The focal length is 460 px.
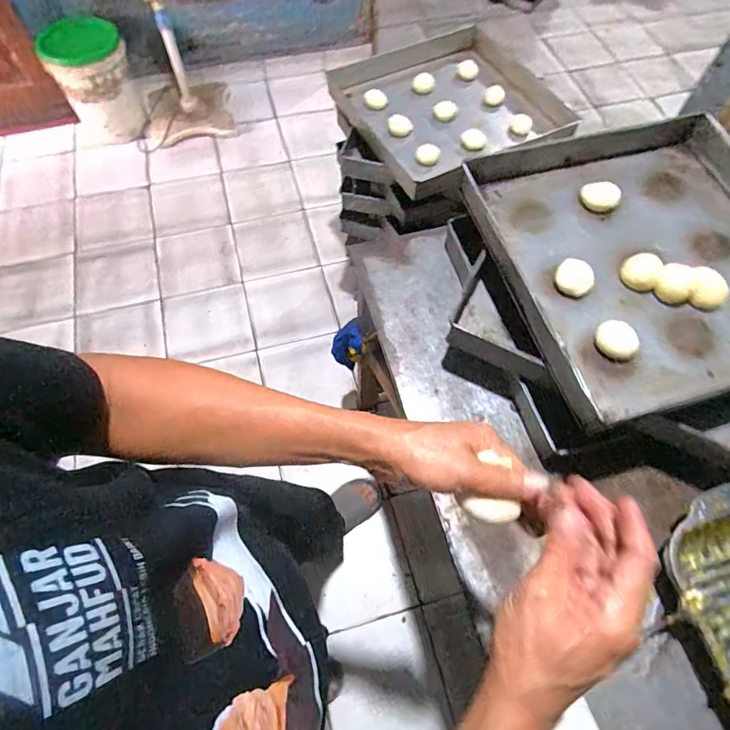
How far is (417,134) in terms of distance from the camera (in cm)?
111.6

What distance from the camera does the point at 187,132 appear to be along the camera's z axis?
2.063m

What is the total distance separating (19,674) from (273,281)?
1.723 m

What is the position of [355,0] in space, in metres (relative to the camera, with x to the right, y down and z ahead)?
(-0.042, -1.571, 2.000)

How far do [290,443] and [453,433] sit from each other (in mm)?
132

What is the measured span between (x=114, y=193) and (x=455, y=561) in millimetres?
1970

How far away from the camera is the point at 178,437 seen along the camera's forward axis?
35.6 cm

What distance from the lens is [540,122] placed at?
1152 mm

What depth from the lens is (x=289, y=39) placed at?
210.0 centimetres

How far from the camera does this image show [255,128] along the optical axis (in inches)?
80.22

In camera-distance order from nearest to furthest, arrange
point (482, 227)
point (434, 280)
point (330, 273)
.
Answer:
point (482, 227) < point (434, 280) < point (330, 273)

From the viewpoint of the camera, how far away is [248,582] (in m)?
0.341

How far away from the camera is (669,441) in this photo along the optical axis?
649mm

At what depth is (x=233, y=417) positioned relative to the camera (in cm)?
36.7

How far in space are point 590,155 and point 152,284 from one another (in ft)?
5.182

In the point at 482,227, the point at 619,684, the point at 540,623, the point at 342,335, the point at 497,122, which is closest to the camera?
the point at 540,623

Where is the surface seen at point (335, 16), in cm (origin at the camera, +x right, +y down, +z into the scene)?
(-12.9, -154.2, 205.3)

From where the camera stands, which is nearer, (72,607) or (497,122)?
(72,607)

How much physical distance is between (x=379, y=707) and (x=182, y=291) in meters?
1.439

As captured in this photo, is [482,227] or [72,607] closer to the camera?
[72,607]

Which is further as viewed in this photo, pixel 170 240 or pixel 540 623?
pixel 170 240

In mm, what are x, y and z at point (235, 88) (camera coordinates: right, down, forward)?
(-613, -1305, 2189)

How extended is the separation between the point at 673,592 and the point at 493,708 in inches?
17.41
